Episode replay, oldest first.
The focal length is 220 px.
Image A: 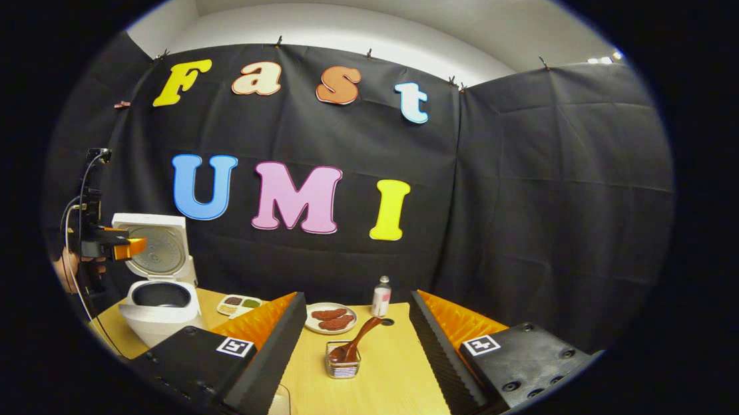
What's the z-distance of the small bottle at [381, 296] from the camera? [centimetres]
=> 68.6cm
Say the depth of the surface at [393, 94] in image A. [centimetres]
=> 99.2cm
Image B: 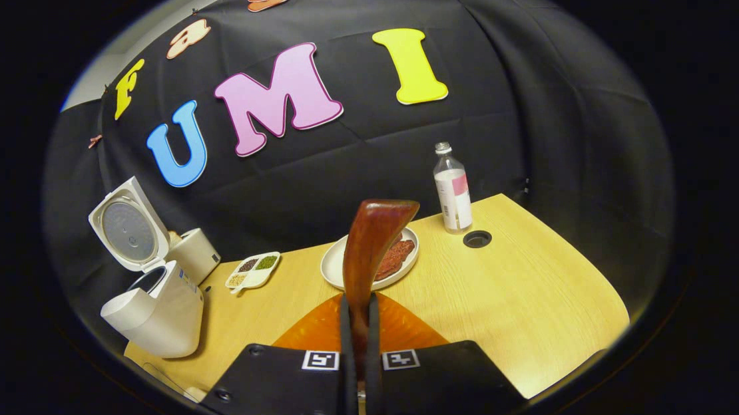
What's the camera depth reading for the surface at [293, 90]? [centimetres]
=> 49.0cm
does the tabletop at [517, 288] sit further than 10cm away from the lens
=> yes
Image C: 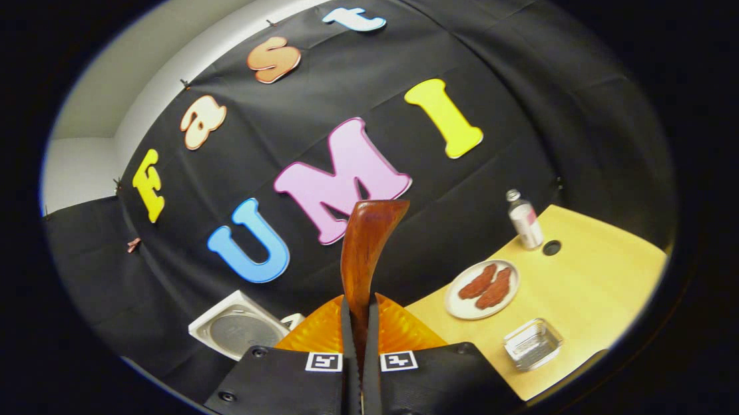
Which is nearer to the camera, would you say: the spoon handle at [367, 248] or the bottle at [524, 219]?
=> the spoon handle
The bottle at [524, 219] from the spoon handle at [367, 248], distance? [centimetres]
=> 47.9cm
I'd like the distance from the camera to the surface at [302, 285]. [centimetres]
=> 70.9cm
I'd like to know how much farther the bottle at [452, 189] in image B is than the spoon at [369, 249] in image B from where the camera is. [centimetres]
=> 24.8cm
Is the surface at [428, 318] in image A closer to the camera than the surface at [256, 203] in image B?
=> yes
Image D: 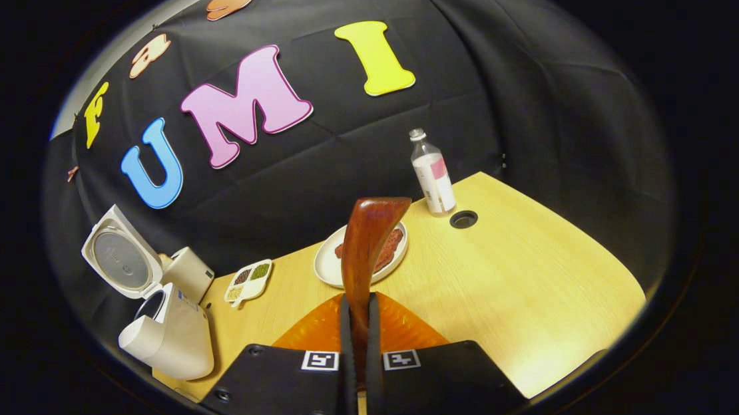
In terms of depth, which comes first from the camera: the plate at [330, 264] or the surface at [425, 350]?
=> the surface at [425, 350]
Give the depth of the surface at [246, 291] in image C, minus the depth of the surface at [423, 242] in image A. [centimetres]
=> -34.4cm
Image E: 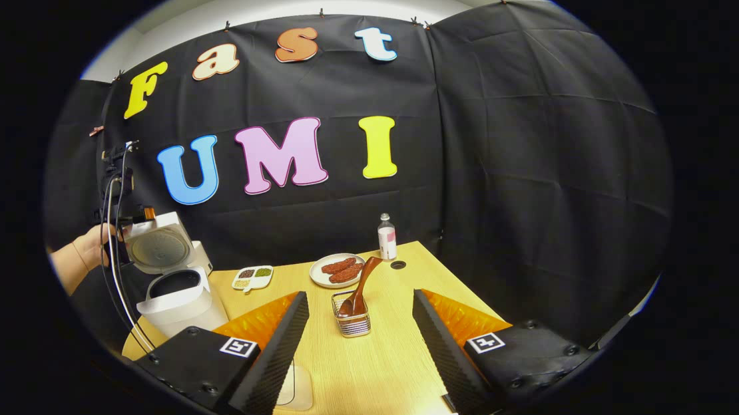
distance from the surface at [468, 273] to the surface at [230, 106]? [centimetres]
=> 139.6cm
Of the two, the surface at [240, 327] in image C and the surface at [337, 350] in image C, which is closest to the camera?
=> the surface at [337, 350] in image C
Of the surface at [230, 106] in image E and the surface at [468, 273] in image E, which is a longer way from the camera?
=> the surface at [468, 273] in image E
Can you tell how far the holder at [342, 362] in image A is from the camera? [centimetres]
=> 35.5cm
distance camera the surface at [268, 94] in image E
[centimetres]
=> 70.4cm
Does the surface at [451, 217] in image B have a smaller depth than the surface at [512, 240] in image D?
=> no
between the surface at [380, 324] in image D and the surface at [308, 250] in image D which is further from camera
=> the surface at [308, 250] in image D
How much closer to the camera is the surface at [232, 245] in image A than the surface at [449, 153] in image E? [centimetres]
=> 20.6cm
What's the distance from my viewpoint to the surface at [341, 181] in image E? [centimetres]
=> 88.7cm
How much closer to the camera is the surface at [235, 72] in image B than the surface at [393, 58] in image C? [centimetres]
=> 14.9cm
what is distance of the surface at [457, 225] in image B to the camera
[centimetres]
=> 38.3cm
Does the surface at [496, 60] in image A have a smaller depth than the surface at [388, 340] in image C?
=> no
